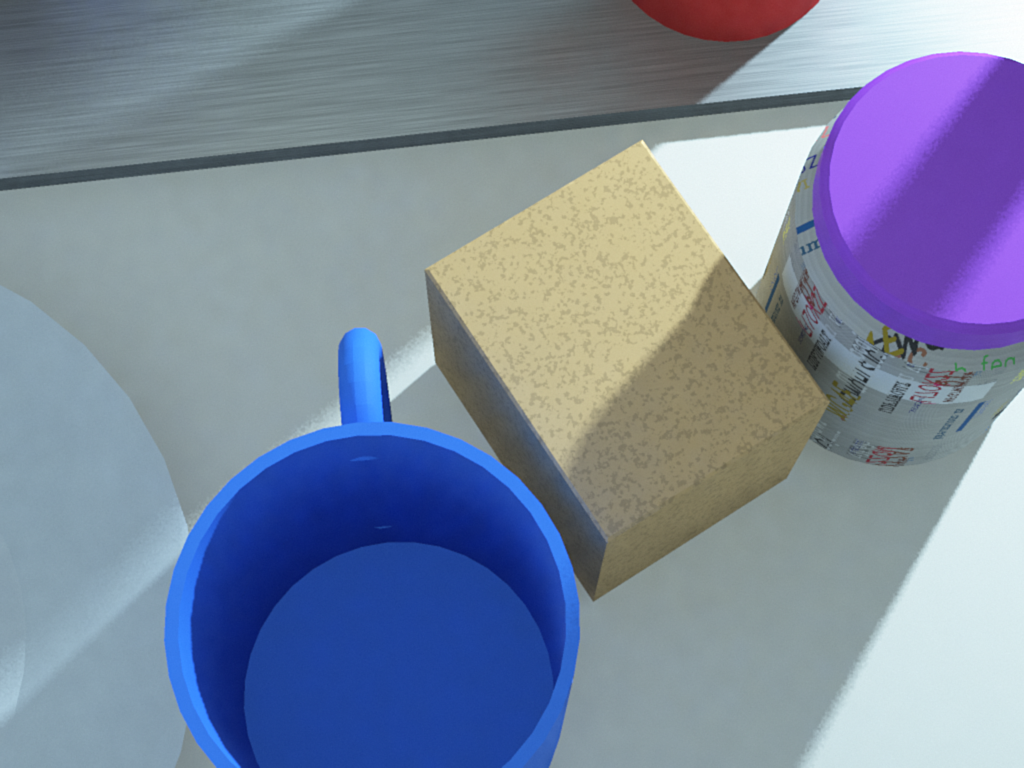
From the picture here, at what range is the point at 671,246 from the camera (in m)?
0.48

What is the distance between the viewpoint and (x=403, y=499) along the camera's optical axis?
1.605ft

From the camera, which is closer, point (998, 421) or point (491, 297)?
point (491, 297)

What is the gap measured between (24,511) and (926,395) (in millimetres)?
244

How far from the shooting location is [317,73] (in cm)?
57.3

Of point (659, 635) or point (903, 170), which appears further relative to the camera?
point (659, 635)

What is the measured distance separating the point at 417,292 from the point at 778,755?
0.16 metres

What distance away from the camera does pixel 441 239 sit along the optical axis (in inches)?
22.34

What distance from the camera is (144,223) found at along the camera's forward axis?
0.57m

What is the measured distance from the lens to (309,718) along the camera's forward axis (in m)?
0.52

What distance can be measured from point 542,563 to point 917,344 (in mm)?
101

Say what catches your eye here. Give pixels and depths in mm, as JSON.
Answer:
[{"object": "mug", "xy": [373, 601], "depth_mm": 532}, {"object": "box", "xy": [620, 367], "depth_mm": 475}]

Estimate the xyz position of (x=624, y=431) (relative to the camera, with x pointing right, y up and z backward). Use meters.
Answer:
(0.027, -0.011, -0.470)

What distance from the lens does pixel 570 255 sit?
483 millimetres

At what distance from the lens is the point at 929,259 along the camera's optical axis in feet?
1.46

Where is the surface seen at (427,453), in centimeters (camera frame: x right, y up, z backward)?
(-1.9, -1.6, -44.1)

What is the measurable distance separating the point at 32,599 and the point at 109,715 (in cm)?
4.1
